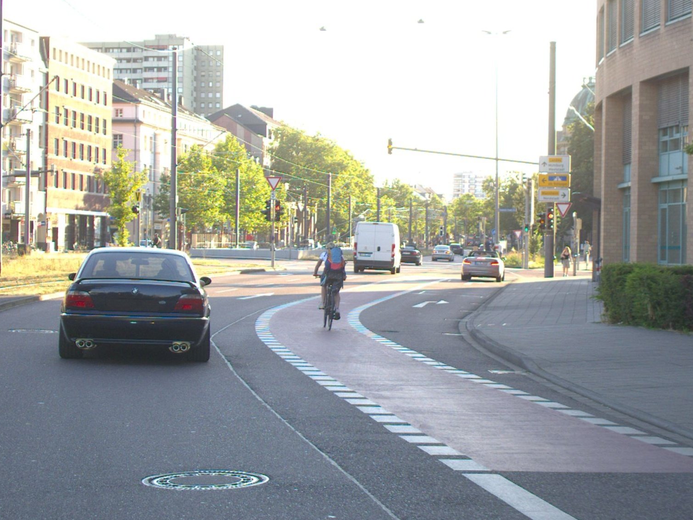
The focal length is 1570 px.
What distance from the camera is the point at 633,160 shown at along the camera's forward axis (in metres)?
57.1

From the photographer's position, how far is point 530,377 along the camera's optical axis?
18.4 metres

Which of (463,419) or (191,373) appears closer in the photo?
(463,419)

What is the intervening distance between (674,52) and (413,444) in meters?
40.1

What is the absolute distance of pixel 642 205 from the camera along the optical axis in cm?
5617

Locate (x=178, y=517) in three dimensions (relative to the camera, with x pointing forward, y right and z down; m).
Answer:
(8.34, -0.89, 1.36)

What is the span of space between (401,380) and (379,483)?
25.1ft

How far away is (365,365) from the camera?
19.4 meters

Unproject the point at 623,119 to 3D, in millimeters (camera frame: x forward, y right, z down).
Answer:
(57089, 10028, -5039)

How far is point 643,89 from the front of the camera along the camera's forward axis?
183ft

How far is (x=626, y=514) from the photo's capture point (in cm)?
874

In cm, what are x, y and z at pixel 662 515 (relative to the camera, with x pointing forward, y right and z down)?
(878, 176, 142)

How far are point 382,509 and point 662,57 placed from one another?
43.8 m

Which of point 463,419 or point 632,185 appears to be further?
point 632,185

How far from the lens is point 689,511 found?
892 centimetres

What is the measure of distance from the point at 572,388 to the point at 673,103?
36.0 metres

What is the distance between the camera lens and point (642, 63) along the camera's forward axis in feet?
174

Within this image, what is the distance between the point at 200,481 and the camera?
953 centimetres

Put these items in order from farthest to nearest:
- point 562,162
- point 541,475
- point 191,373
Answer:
point 562,162
point 191,373
point 541,475

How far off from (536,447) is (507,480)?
172 cm

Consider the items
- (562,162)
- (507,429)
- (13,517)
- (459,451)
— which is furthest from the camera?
(562,162)

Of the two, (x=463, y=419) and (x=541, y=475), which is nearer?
(x=541, y=475)

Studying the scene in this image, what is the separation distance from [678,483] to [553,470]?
2.67 feet
